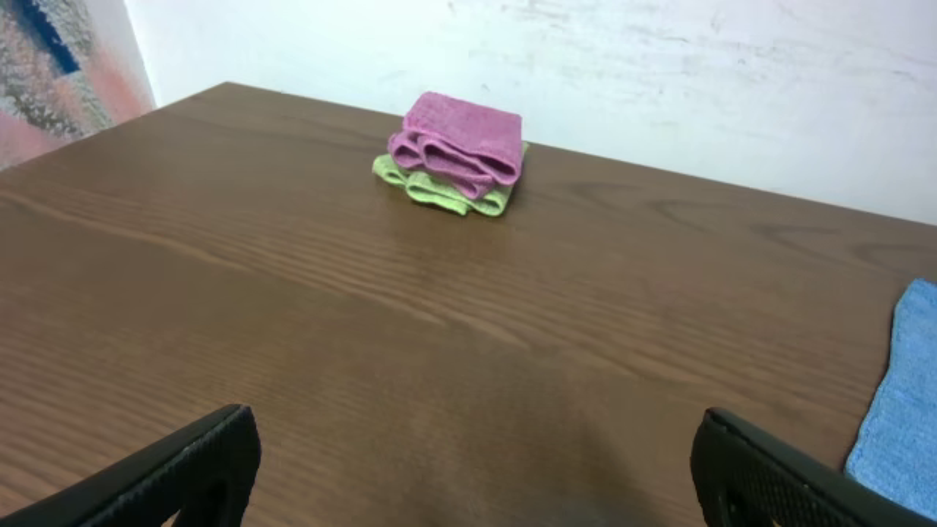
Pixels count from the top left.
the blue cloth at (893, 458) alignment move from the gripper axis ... 253 millimeters to the right, 156 millimeters down
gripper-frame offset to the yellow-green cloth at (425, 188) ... 43 millimeters to the left, 59 millimeters down, 357 millimeters forward
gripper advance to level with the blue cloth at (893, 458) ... 132 millimeters
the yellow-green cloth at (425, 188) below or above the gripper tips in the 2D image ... above
